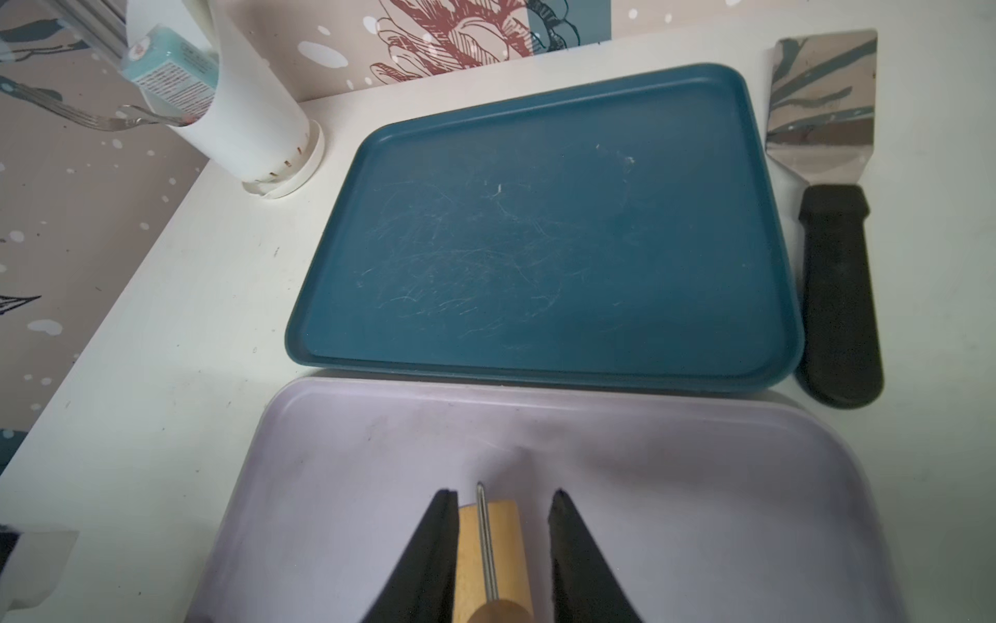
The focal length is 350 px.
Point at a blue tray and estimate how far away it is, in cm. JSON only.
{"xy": [551, 239], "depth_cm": 27.9}
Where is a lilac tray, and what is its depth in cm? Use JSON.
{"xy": [717, 491], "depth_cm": 18.4}
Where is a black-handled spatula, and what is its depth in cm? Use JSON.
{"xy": [821, 118], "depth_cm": 25.9}
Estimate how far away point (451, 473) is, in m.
0.227
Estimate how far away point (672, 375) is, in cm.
21.3
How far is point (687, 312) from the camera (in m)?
0.226
